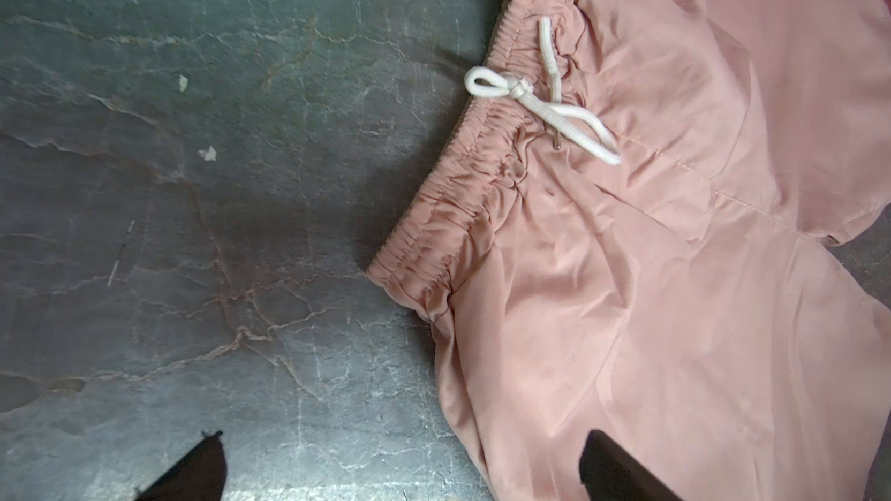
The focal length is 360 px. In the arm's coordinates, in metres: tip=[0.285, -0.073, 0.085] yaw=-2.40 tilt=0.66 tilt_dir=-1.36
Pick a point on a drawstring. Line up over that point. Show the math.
Drawstring: at (499, 85)
Where the gripper would land: (338, 381)
Gap right in the picture ≈ 0.069 m
Gap up in the picture ≈ 0.129 m
Picture right, in the arm's axes = (cos(yaw), sin(yaw)) = (cos(-2.40), sin(-2.40)) = (-0.737, -0.675)
Picture up, in the arm's axes = (-sin(yaw), cos(yaw)) = (0.675, -0.737)
Move = gap right × picture right + gap up × picture up = 0.069 × (-0.737, -0.675) + 0.129 × (0.675, -0.737) = (0.036, -0.142) m
New position = tip + move = (0.285, -0.073) + (0.036, -0.142) = (0.321, -0.215) m
Distance to move = √(0.036² + (-0.142)²) = 0.146 m
Lined up before moving (within 0.02 m)? 0.146 ≥ 0.02, so no
